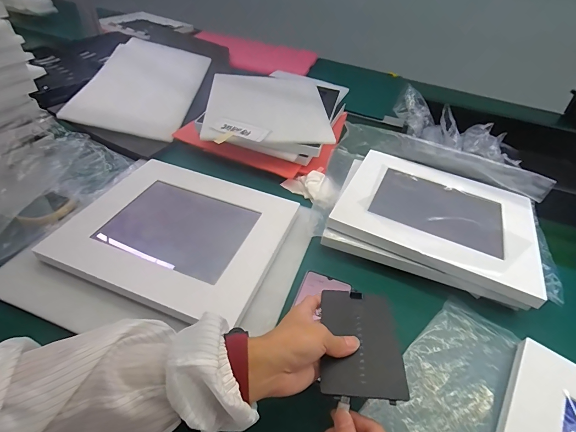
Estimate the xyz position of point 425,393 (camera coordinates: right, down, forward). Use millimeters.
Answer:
(159, 205, 368)

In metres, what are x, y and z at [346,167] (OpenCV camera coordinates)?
(0.119, -0.098, 0.647)

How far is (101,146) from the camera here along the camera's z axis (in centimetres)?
63.0

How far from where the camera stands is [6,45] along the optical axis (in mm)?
493

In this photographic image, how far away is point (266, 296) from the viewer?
444mm

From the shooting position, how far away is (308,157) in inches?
25.00

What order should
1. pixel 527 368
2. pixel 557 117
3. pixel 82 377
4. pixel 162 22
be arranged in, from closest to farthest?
1. pixel 82 377
2. pixel 527 368
3. pixel 557 117
4. pixel 162 22

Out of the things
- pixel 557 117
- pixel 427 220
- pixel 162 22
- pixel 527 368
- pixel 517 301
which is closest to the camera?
pixel 527 368

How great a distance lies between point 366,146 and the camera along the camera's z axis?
2.176ft

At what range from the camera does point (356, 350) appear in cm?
33.2

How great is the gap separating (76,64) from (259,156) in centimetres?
71.9

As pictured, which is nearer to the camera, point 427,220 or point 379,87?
point 427,220

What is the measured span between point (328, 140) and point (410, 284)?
0.296 metres

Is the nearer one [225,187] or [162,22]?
[225,187]

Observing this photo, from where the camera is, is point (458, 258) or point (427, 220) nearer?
point (458, 258)

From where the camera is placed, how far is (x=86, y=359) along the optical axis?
0.811 feet

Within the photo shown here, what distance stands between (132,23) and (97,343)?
1.510 meters

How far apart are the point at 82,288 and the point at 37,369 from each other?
7.72 inches

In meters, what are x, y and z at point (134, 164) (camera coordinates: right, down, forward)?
(-0.296, -0.100, 0.616)

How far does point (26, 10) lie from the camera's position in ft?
4.276

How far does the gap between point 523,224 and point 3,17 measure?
34.82 inches

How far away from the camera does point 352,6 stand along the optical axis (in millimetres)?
1889

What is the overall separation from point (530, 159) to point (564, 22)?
1505mm
